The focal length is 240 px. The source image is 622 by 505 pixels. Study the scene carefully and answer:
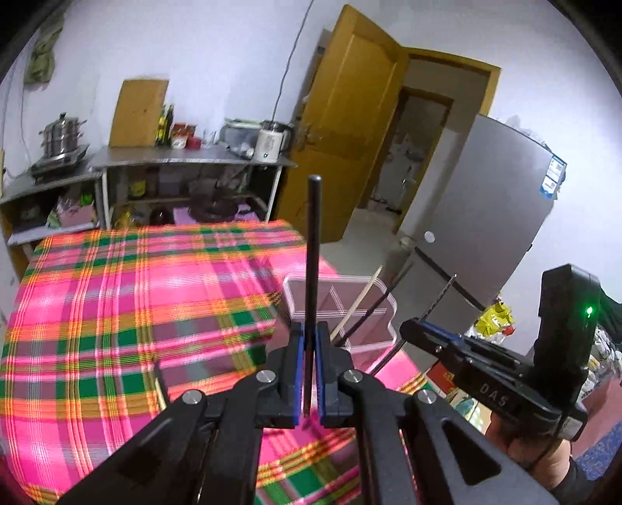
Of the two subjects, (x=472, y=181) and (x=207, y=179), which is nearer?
(x=472, y=181)

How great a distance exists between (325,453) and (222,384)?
0.550 feet

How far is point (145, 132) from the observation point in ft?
3.29

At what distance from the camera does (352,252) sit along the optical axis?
2.21 metres

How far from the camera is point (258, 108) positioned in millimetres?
1391

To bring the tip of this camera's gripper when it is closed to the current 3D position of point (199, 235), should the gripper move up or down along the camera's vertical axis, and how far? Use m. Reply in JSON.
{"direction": "up", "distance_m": 0.114}

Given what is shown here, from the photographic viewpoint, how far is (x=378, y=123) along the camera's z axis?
1629 millimetres

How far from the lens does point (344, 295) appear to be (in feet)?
1.11

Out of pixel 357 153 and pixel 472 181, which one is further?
pixel 357 153

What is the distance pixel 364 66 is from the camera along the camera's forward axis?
1.19 meters

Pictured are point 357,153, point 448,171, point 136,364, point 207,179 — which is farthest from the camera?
point 448,171

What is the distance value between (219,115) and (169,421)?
169.9 centimetres

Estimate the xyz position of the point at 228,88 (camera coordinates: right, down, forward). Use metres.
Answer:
(-0.512, -1.164, 1.177)

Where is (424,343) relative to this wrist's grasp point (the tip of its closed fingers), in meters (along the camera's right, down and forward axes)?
(0.089, 0.023, 0.030)

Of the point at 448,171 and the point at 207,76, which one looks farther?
the point at 448,171

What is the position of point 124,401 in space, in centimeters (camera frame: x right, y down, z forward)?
(-23.7, 17.4, 20.4)

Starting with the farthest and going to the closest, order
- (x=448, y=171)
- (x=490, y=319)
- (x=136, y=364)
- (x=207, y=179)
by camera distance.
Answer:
(x=448, y=171)
(x=207, y=179)
(x=490, y=319)
(x=136, y=364)

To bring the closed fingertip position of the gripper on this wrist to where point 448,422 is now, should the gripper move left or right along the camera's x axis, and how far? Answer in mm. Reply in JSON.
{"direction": "right", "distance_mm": 43}

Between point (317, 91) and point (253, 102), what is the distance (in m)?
0.46

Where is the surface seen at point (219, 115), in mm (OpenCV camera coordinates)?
(-583, -1001, 1270)

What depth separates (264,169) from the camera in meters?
1.58

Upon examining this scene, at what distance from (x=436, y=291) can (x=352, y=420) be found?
1.16m

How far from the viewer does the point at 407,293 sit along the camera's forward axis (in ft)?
3.88

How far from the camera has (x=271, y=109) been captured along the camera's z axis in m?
1.45

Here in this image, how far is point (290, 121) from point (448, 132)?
6.213 ft

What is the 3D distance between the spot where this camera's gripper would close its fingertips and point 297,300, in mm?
186

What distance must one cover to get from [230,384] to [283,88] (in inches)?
71.57
